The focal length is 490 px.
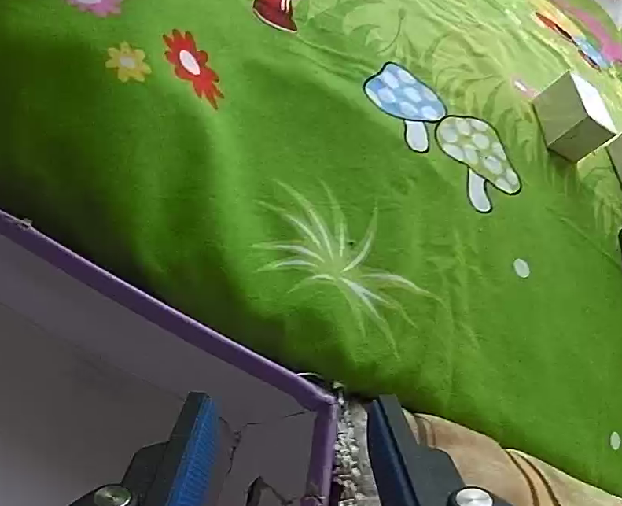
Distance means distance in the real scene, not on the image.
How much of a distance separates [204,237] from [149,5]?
9.7cm

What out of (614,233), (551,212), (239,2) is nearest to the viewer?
(239,2)

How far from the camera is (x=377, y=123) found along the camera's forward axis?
22.1 centimetres

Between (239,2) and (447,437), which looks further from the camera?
(239,2)

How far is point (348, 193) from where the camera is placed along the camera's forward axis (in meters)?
0.20

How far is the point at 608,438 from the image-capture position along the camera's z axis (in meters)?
0.21

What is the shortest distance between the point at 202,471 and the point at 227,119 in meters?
0.14

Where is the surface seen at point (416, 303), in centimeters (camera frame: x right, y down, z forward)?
(4.2, 2.0, 18.9)

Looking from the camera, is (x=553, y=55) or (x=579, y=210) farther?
(x=553, y=55)

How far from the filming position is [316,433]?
133 mm

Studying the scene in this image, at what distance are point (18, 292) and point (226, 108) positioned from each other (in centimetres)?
10.6

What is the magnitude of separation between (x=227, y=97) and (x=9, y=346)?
0.421 ft

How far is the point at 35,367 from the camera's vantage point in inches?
5.64

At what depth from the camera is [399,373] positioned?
0.574 feet

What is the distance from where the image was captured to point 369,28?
0.844ft

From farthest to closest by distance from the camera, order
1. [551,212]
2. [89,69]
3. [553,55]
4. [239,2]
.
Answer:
[553,55], [551,212], [239,2], [89,69]

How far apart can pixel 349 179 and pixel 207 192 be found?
0.06 metres

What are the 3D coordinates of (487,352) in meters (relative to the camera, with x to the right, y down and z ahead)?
(0.076, 0.042, 0.195)

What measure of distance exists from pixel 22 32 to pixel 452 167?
200mm

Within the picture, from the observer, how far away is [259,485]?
136 millimetres

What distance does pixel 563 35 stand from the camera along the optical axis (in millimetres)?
417

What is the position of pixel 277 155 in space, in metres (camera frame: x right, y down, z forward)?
(-0.013, -0.039, 0.193)
